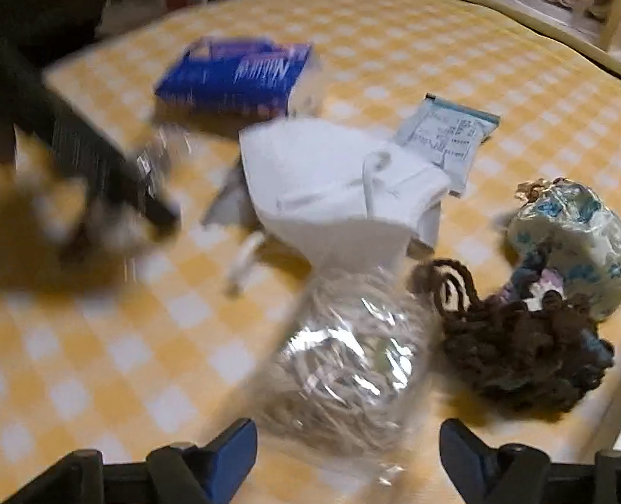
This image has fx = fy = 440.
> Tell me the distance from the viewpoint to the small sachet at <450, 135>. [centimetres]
32.6 centimetres.
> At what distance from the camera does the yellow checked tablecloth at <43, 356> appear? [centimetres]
21.4 centimetres.
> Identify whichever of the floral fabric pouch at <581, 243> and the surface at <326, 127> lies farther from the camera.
The surface at <326, 127>.
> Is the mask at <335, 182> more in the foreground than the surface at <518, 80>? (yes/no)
Yes.
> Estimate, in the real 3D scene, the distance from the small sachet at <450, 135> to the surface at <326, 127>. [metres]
0.102 metres.
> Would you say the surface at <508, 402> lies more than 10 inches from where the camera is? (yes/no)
No.
